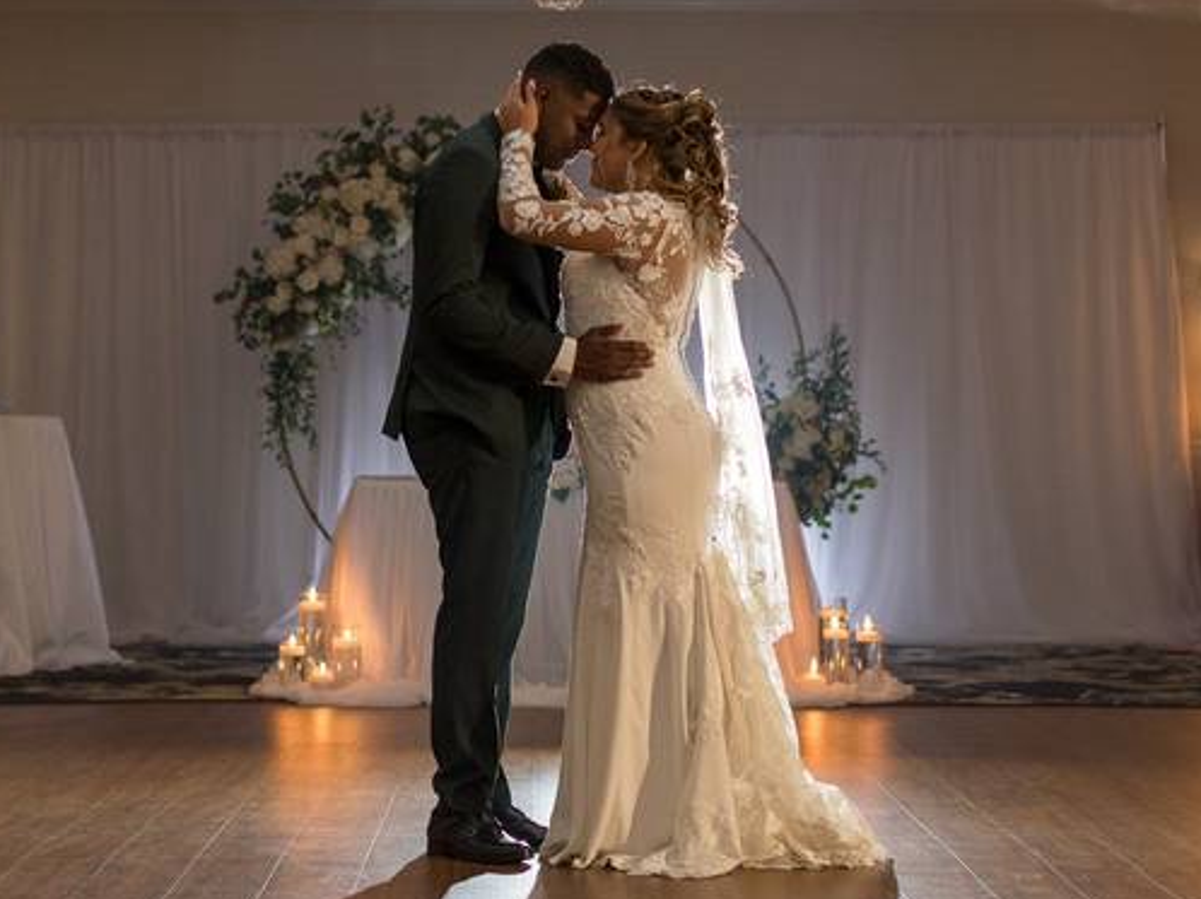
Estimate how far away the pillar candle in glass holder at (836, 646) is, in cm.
877.3
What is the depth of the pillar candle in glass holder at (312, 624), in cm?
867.2
